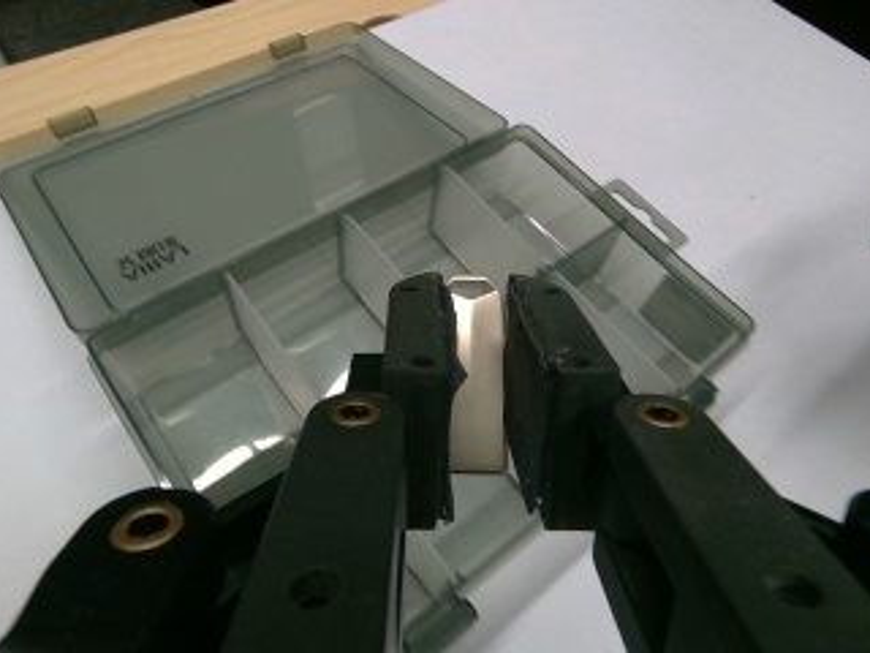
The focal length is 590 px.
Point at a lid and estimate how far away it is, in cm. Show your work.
Pixel: (153, 186)
Edges: (27, 245), (406, 60)
Size in the image = sqrt((406 - 27)^2 + (245 - 60)^2) = 422 px
Physical size ≈ 20.4 cm
Depth = focal length * physical size / size in the image = 590 * 20.4 / 422 = 28.5 cm
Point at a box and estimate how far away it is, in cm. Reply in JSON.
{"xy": [229, 205], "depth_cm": 26.2}
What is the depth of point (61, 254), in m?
0.22
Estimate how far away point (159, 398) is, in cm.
21.8
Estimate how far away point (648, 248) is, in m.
0.24
